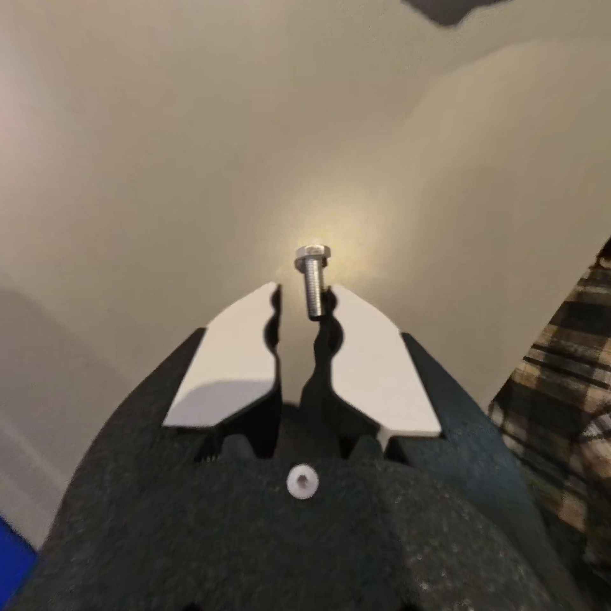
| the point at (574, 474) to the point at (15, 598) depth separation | 5.3 inches |
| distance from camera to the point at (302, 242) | 5.9 inches |
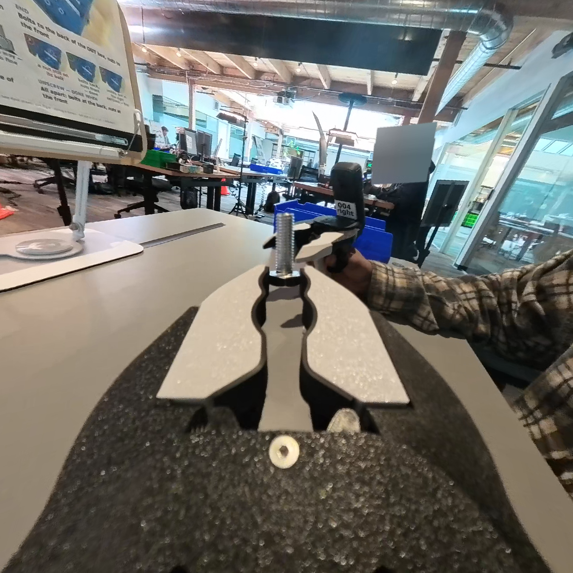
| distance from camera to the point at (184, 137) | 122.5 inches |
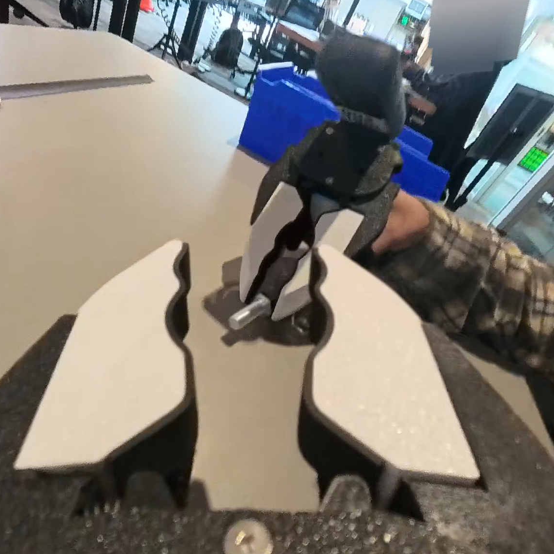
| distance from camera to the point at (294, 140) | 20.9 inches |
